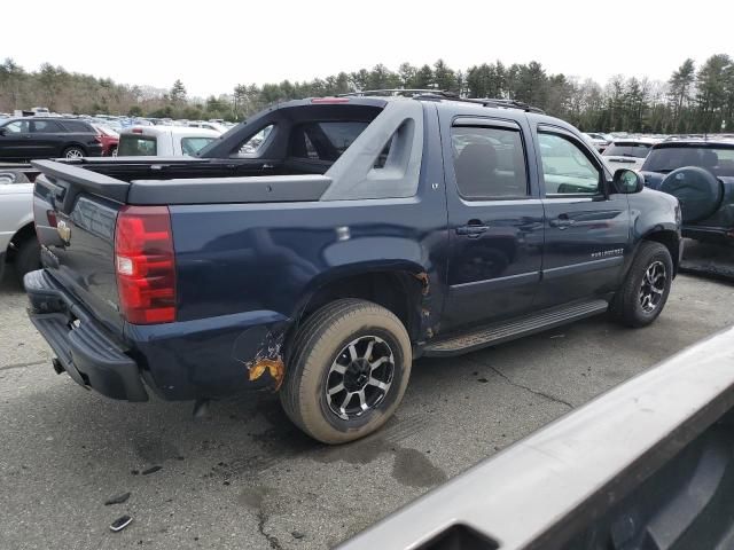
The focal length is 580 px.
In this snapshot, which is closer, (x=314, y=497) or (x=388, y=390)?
(x=314, y=497)

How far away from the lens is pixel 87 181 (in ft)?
8.64

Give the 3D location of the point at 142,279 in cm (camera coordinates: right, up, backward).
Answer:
(-94, -2, -241)

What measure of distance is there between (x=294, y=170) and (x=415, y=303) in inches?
67.8

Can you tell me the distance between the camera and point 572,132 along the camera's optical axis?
4406 millimetres

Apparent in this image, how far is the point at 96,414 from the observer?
345 centimetres

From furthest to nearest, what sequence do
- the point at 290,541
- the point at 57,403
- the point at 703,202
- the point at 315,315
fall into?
the point at 703,202, the point at 57,403, the point at 315,315, the point at 290,541

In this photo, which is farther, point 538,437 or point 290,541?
point 290,541

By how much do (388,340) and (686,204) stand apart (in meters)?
5.61

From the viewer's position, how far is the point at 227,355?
265 centimetres

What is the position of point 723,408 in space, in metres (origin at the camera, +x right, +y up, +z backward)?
(0.94, -0.35, -1.53)

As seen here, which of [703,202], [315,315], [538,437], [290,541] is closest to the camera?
[538,437]

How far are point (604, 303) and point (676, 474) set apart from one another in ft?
11.5

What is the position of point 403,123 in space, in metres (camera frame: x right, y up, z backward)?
(0.21, 0.88, -3.34)

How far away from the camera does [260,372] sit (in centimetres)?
278

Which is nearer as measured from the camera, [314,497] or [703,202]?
[314,497]

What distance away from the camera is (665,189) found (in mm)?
7191

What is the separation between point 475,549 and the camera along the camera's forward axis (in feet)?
3.34

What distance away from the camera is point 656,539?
1.42m

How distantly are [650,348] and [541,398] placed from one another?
1583mm

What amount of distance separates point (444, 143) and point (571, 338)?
8.16ft

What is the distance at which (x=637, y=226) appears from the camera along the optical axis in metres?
4.83

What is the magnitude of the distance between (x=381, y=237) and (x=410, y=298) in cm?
52
